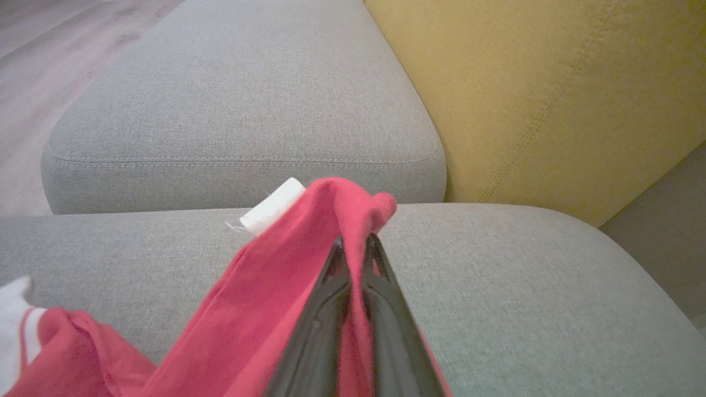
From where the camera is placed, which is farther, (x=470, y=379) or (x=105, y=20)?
(x=105, y=20)

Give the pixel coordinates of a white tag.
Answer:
(273, 206)

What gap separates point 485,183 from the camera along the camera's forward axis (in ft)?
1.276

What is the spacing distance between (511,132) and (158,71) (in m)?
0.490

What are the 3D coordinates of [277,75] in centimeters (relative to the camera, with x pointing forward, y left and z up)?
(40.4, 11.5, 21.7)

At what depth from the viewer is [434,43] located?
0.485 m

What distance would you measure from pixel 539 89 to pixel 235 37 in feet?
1.592

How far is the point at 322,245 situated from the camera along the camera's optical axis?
105 millimetres

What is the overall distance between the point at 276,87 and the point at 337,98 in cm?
8.9

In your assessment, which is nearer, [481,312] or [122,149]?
[481,312]

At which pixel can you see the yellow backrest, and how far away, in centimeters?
[551, 99], 28.8 centimeters

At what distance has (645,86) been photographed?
25.7 cm

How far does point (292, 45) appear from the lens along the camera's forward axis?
48.1 cm

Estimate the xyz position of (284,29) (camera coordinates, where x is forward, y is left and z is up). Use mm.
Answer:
(526, 137, 376)

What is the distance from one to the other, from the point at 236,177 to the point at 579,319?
0.364 metres

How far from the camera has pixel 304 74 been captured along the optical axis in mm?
417

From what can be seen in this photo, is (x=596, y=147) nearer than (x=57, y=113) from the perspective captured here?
Yes

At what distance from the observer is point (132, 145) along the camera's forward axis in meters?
0.311

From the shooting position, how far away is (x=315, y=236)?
10.2 cm
